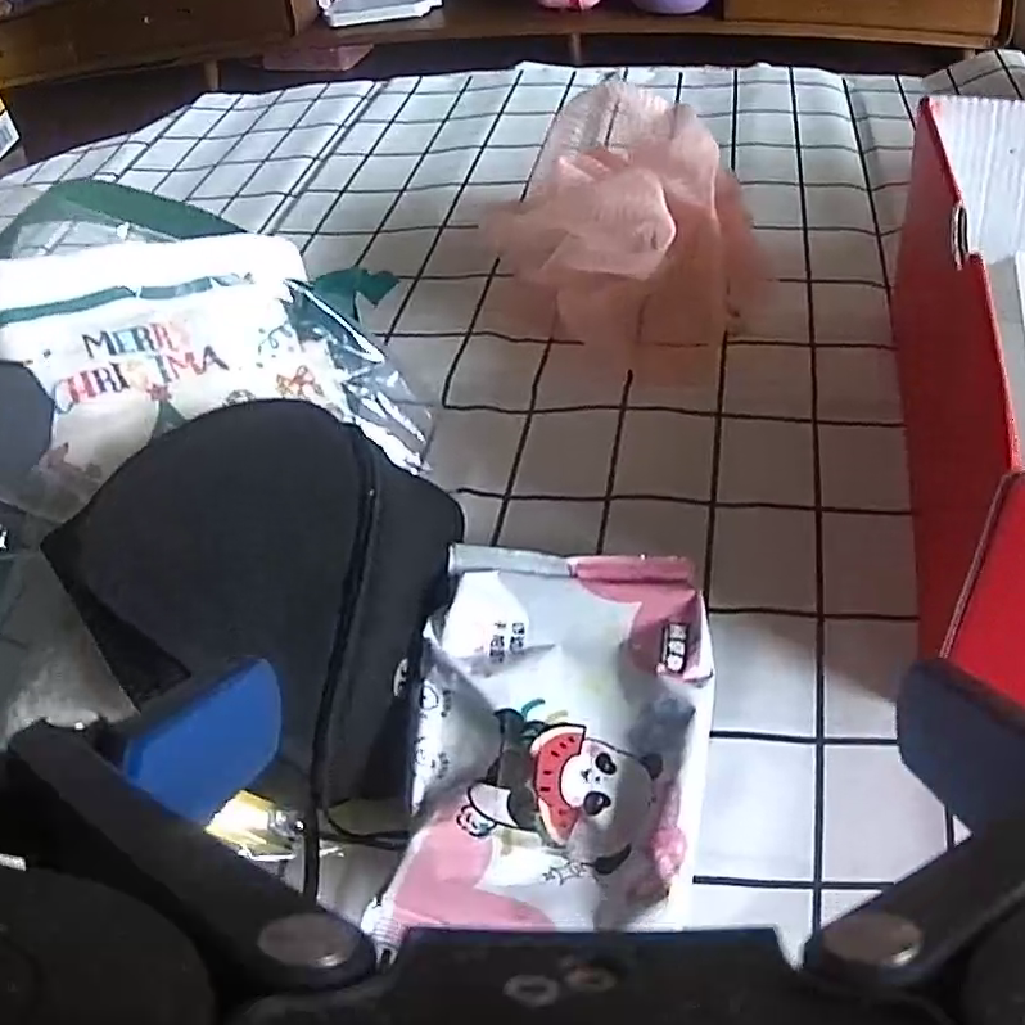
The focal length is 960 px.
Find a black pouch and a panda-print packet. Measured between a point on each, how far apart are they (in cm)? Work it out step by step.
Black pouch: pixel (267, 531), depth ≈ 24.3 cm
Panda-print packet: pixel (567, 676), depth ≈ 26.7 cm
Difference across the image ≈ 9.0 cm
Depth difference = 26.7 - 24.3 = 2.4 cm
Distance = √(difference across the image² + depth difference²) = √(9.0² + 2.4²) = 9.3 cm
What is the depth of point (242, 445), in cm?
24.6
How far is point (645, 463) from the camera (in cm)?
34.9
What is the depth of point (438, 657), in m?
0.26
